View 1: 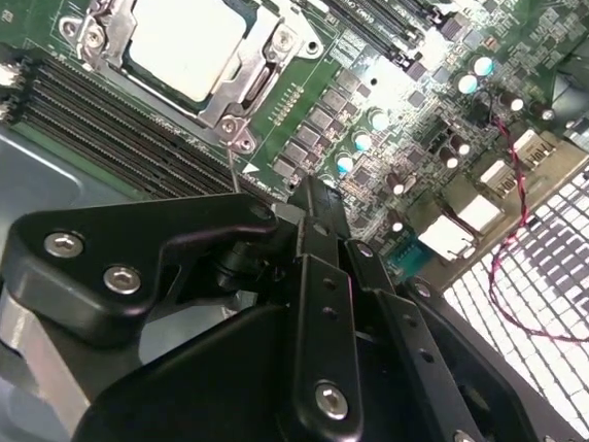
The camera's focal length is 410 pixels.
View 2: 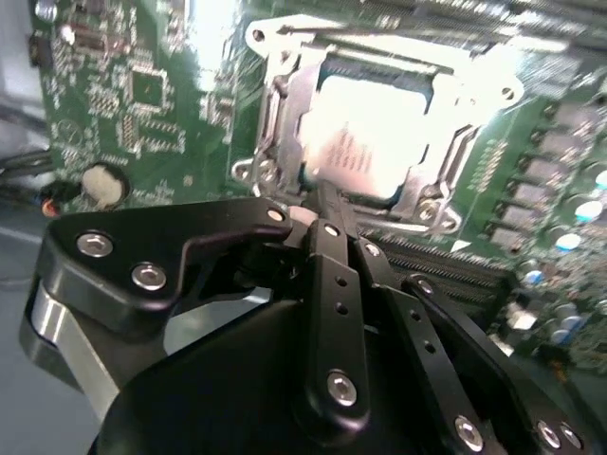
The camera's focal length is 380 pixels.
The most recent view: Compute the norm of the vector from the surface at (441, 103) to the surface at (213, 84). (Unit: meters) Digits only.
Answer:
0.091
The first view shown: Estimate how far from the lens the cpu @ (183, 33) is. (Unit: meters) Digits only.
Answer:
0.176
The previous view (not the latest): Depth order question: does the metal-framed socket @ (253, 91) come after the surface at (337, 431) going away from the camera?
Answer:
Yep.
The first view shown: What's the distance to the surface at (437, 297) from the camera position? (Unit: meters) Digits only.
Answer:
0.117
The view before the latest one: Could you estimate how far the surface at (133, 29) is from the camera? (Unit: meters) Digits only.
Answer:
0.176
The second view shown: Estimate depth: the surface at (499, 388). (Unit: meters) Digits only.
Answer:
0.089
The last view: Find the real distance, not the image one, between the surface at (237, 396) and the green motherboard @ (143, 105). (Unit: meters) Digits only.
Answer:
0.144
